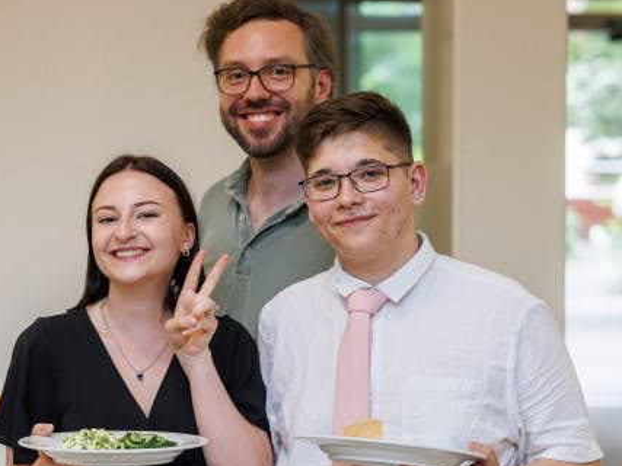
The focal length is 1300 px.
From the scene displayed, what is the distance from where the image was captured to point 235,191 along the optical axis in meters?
2.47

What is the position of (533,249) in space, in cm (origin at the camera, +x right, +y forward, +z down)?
(60, 351, 5)

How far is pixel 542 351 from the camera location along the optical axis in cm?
190

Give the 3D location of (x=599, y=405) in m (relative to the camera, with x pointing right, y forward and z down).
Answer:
(2.11, 9.51, 1.27)

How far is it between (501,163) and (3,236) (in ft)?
4.52

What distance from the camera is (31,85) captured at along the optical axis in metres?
3.59

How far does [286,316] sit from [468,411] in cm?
35

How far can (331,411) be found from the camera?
6.31 ft

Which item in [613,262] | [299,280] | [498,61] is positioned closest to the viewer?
[299,280]

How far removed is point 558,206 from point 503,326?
167cm

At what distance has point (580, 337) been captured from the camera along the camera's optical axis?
12.0m

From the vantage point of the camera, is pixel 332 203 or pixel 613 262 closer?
pixel 332 203

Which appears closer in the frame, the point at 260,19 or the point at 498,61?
the point at 260,19

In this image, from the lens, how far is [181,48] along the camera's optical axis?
3.57 metres

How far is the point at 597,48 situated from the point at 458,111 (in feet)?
23.3

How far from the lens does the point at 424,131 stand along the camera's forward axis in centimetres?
419

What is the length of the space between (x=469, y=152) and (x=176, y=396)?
5.69ft

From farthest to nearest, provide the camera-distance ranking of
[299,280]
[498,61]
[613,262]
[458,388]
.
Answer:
[613,262] → [498,61] → [299,280] → [458,388]

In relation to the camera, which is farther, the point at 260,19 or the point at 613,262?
the point at 613,262

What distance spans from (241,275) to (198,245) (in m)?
0.26

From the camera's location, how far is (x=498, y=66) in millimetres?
3521

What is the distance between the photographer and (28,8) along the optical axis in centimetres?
357

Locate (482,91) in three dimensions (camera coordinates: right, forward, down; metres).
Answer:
(0.46, 3.53, -0.38)
